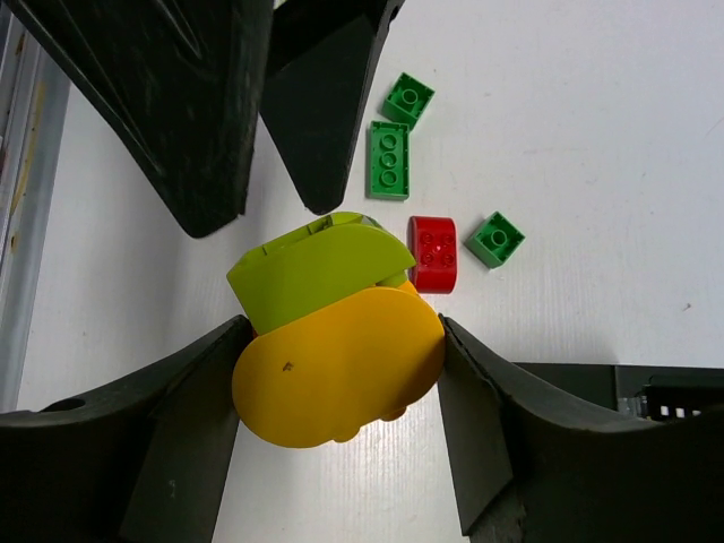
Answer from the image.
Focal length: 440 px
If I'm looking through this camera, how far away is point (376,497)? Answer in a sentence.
The camera sees point (376,497) at a depth of 32.4 cm.
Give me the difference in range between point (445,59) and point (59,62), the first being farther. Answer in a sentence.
The extra depth of point (445,59) over point (59,62) is 31.1 cm.
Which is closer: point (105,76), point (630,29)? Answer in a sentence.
Weighing point (105,76) against point (630,29) for camera distance, the nearer is point (105,76).
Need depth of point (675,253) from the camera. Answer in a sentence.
The range from the camera to point (675,253) is 39.9 cm.
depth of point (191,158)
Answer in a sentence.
From the viewpoint of this photo, point (191,158) is 9.3 cm away.
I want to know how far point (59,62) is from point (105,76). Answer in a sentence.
The distance from point (59,62) to point (105,76) is 0.8 cm.
